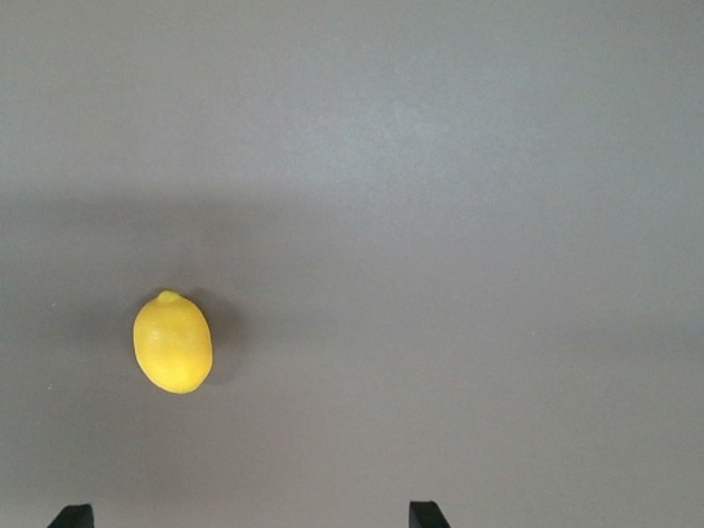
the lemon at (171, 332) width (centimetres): 8
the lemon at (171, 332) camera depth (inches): 17
